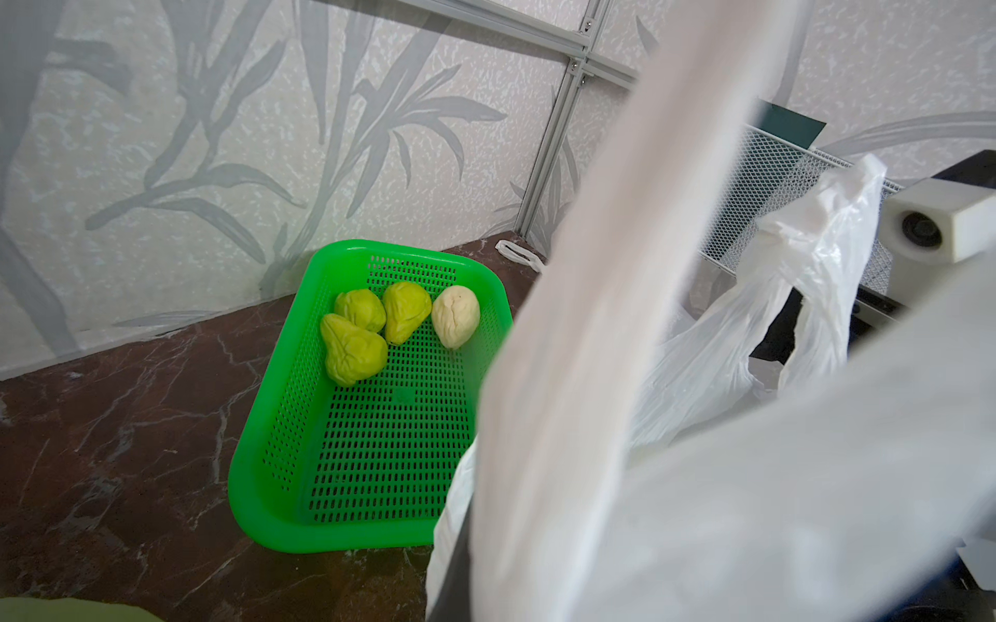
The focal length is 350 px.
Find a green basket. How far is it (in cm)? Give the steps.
Pixel: (344, 463)
Endpoints: (313, 551), (428, 251)
Span in pixels = √((428 - 313)² + (551 - 251)²) = 321 px
True span ≈ 37.9 cm
Distance = focal length × true span / span in pixels = 350 × 37.9 / 321 = 41.3 cm
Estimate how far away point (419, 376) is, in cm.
48.7
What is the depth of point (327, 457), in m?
0.384
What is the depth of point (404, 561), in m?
0.337
